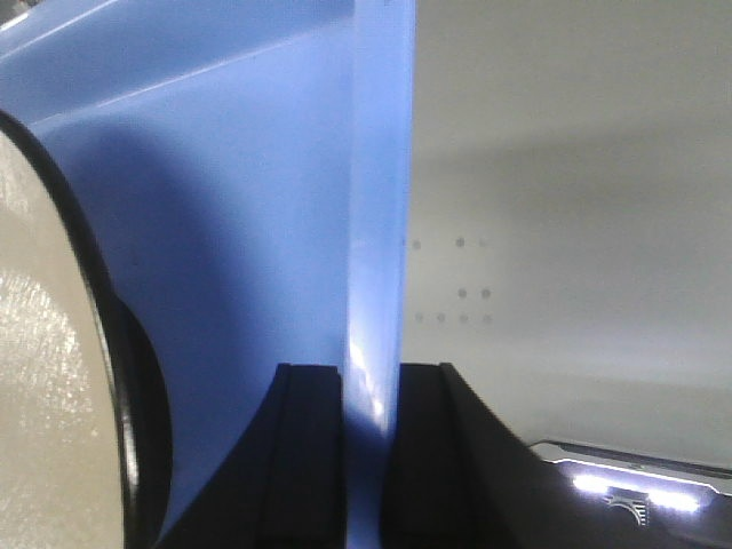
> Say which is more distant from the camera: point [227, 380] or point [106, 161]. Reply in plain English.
Point [106, 161] is the farther one.
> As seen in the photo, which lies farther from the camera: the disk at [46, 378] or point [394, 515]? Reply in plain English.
That would be the disk at [46, 378].
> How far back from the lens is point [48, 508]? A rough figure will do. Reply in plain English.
Estimated at 16 centimeters.
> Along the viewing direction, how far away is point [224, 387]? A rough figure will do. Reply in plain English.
17 centimeters.
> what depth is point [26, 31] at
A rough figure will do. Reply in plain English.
Its depth is about 18 centimeters.
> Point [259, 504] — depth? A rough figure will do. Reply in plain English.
It's roughly 7 centimeters from the lens.
